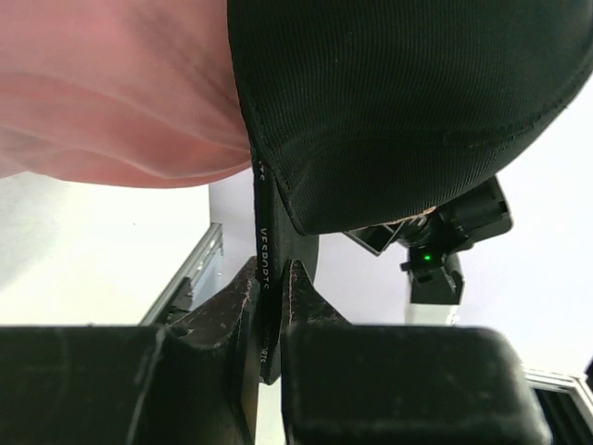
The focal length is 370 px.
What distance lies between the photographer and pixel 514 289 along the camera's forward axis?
81.9cm

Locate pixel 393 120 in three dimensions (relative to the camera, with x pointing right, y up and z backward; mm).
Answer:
(29, 29, -101)

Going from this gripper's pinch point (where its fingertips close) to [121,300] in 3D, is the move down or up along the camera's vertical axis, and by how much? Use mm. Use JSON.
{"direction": "down", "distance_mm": 82}

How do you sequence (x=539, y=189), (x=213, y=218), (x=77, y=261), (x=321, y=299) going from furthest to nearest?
(x=213, y=218)
(x=539, y=189)
(x=77, y=261)
(x=321, y=299)

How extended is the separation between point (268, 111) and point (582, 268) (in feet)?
3.077

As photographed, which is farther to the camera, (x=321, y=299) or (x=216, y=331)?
(x=321, y=299)

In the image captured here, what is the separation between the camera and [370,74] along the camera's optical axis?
0.090m

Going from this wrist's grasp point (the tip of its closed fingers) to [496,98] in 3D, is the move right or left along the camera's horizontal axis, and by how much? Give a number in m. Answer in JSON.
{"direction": "right", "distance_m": 0.058}

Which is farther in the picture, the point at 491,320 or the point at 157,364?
the point at 491,320

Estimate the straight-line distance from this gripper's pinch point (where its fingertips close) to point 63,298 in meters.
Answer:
0.316

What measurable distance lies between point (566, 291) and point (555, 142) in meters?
0.363

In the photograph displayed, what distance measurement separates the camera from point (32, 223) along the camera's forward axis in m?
0.315

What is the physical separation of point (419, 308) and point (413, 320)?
30 mm

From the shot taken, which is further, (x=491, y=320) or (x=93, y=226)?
(x=491, y=320)

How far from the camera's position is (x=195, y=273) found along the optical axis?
0.744 metres

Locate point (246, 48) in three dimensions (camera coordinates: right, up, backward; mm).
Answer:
(-10, 42, -86)

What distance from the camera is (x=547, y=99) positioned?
0.091m

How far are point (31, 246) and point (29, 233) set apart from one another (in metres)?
0.012

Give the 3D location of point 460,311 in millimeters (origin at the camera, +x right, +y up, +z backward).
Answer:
(411, -204, -868)

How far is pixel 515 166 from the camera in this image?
0.684 metres

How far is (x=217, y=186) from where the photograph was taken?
804 mm

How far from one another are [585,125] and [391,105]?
74.4 centimetres

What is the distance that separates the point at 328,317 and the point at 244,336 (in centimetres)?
2.1

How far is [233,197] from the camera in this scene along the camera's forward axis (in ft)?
2.677

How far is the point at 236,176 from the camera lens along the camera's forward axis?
2.578 feet

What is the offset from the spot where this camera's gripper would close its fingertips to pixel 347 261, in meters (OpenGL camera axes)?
(0.141, -0.066, -0.698)

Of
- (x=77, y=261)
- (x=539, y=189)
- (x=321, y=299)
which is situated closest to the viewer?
(x=321, y=299)
